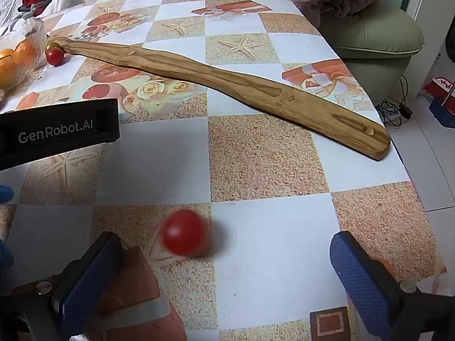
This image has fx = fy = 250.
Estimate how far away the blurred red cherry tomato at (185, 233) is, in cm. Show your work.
Actual span ≈ 2.1 cm
Opposite edges: (182, 256), (189, 208)
Apparent span = √((189 - 182)² + (256 - 208)²) = 49 px
Distance = focal length × actual span / apparent span = 250 × 2.1 / 49 = 10.7 cm
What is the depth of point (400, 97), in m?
1.031
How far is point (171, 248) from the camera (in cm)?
10.2
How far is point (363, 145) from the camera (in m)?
0.137
